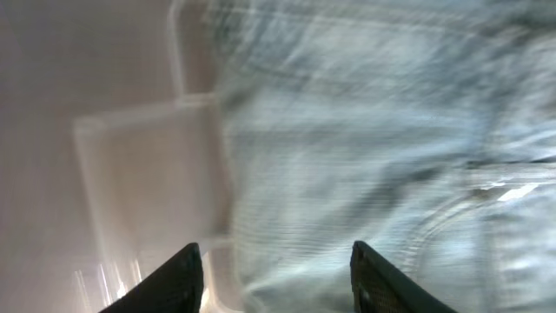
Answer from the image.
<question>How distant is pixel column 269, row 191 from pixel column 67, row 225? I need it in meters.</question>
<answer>0.170 m</answer>
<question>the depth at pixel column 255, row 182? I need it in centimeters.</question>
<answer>20.6 cm</answer>
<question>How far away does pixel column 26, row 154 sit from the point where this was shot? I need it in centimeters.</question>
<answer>21.9 cm</answer>
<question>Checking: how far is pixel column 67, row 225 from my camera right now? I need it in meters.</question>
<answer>0.228 m</answer>
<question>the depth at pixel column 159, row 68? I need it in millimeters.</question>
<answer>199 mm</answer>
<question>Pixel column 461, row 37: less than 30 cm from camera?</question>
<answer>yep</answer>
